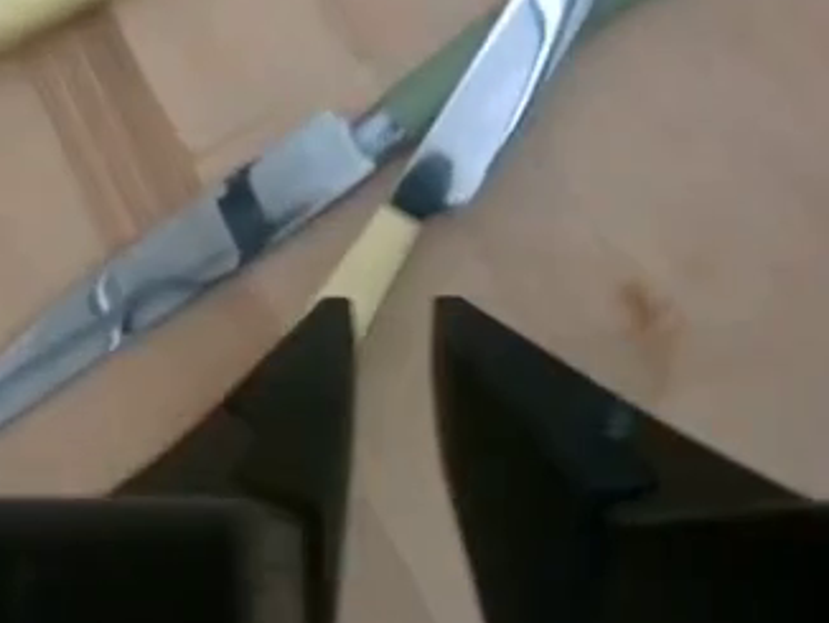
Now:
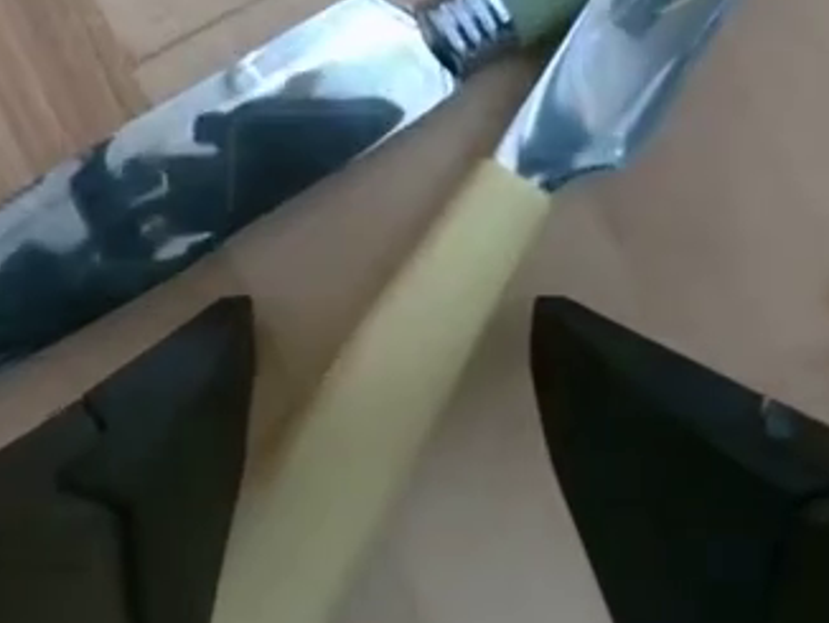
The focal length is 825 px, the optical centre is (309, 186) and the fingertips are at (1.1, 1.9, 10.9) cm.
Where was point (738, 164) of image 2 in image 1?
[558, 210]
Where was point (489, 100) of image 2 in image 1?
[389, 175]
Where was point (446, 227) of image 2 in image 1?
[355, 249]
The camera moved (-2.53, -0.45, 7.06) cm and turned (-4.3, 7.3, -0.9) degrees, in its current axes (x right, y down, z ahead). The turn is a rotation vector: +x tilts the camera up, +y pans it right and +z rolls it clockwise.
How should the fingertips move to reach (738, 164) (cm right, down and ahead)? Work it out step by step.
Same point in image 1: (558, 210)
Lens distortion: small
Corrected for the turn = (558, 210) rotated by (4.3, -7.3, 0.9) degrees = (447, 151)
Shift in x = 447 - 738 = -291 px
Pixels from centre = 447 - 309 = 138 px
Depth = (focal length * move right - pixels from centre * move ahead) / shift = (825 * (-2.53) - 138 * 7.06) / (-291) = (-2087.25 - 974.28) / (-291) = -3061.53 / (-291) = 10.5 cm
Right of the camera = (x - centre x) * depth / focal length = (738 - 309) * 10.5 / 825 = 5.5 cm
Down from the camera = (y - centre y) * depth / focal length = (164 - 186) * 10.5 / 825 = -0.3 cm
Offset = (right, down, depth) - fingertips = (5.5, -0.3, 10.5) - (1.1, 1.9, 10.9) = (4.4, -2.2, -0.4) cm
Is that point where the fingertips would close? no
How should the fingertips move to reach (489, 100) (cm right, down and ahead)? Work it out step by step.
Same point in image 1: (389, 175)
Lens distortion: small
Corrected for the turn = (389, 175) rotated by (4.3, -7.3, 0.9) degrees = (284, 113)
Shift in x = 284 - 489 = -205 px
Pixels from centre = 284 - 309 = -25 px
Depth = (focal length * move right - pixels from centre * move ahead) / shift = (825 * (-2.53) - (-25) * 7.06) / (-205) = (-2087.25 - (-176.5)) / (-205) = -1910.75 / (-205) = 9.3 cm
Right of the camera = (x - centre x) * depth / focal length = (489 - 309) * 9.3 / 825 = 2.0 cm
Down from the camera = (y - centre y) * depth / focal length = (100 - 186) * 9.3 / 825 = -1.0 cm
Offset = (right, down, depth) - fingertips = (2.0, -1.0, 9.3) - (1.1, 1.9, 10.9) = (0.9, -2.9, -1.6) cm
Is that point where the fingertips would close? no
